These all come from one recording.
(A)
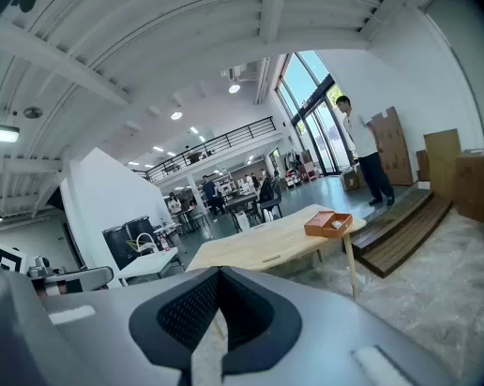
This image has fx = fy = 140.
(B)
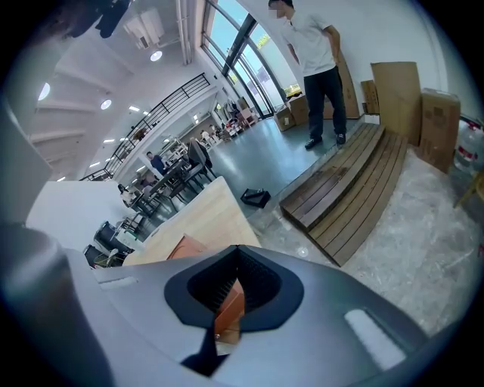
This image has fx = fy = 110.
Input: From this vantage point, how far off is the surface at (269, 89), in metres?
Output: 2.67 m
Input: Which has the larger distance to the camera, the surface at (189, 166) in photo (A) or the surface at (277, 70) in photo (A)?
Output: the surface at (189, 166) in photo (A)
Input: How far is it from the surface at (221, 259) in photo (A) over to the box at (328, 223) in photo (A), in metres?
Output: 0.84 m
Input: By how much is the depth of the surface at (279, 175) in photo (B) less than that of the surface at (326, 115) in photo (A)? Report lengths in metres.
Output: 2.60 m
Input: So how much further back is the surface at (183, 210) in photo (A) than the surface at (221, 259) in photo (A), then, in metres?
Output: 3.33 m
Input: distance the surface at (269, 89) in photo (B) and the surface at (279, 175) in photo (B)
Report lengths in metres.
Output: 3.21 m
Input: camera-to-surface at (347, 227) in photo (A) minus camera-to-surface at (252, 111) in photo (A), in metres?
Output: -5.70 m
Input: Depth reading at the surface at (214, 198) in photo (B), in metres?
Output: 0.58 m
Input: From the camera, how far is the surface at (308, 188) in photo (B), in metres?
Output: 0.93 m
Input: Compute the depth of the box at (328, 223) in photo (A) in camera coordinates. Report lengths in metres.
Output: 0.92 m
